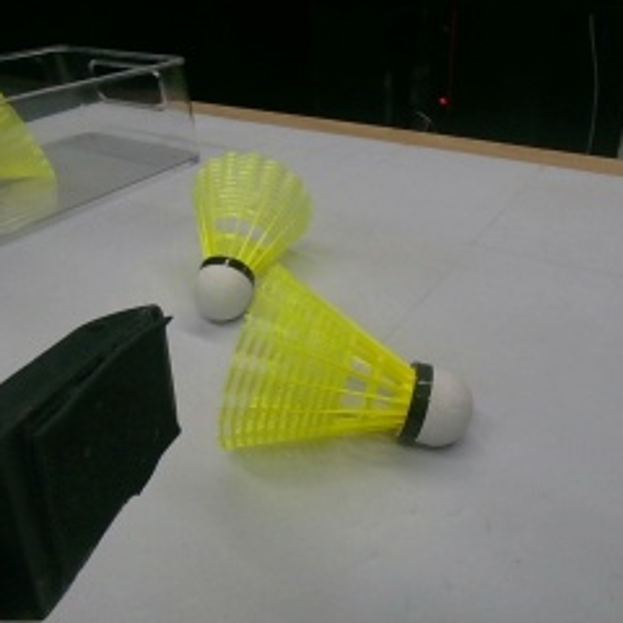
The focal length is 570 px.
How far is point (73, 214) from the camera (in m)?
0.371
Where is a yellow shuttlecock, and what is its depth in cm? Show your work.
Location: (253, 201)
Endpoints: (250, 153), (254, 286)
Apparent size = sqrt((254 - 250)^2 + (286 - 153)^2) = 133 px
Real size: about 6.7 cm
Depth = focal length * real size / apparent size = 570 * 6.7 / 133 = 28.7 cm
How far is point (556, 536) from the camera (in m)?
0.171
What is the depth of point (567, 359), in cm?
24.2
